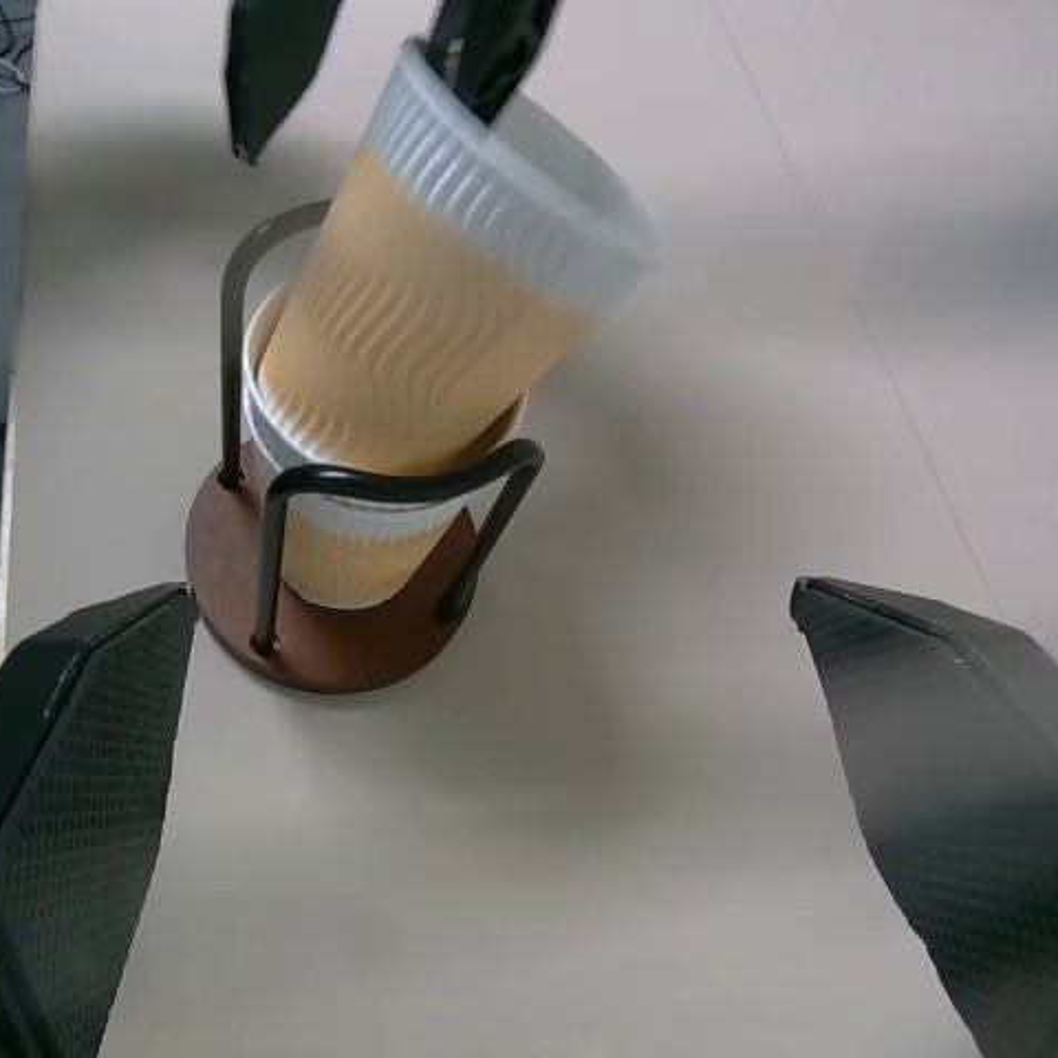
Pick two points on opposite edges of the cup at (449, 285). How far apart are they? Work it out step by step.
Physical span ≈ 5.7 cm
Edges: (322, 227), (575, 342)
Span in the image = √((575 - 322)² + (342 - 227)²) = 278 px
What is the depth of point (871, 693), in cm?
8.6
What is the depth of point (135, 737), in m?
0.082
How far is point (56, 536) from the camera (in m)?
0.293
